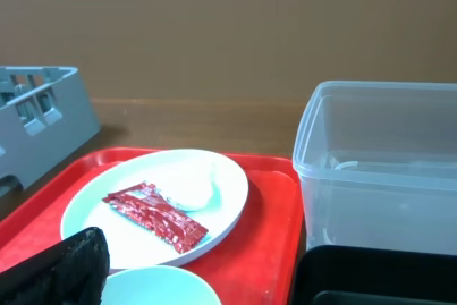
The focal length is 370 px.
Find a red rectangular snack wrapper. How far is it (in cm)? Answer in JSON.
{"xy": [137, 202], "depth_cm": 38.1}
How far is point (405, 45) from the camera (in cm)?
57.0
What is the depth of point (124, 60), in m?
0.66
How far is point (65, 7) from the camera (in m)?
0.63
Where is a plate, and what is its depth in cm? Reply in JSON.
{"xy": [137, 250], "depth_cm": 33.6}
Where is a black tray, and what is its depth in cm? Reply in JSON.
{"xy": [352, 281], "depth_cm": 28.6}
